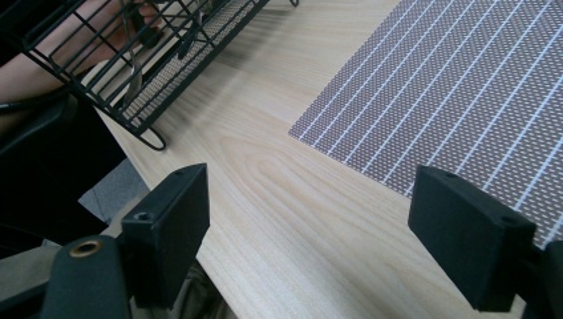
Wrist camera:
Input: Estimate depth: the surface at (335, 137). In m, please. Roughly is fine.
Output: About 0.18 m.
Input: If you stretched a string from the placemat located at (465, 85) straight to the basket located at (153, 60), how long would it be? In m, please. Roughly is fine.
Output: ~0.38 m
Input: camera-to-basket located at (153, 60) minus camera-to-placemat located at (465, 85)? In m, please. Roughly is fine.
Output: About 0.24 m.
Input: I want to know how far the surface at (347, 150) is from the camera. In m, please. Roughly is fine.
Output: It's 0.17 m away.
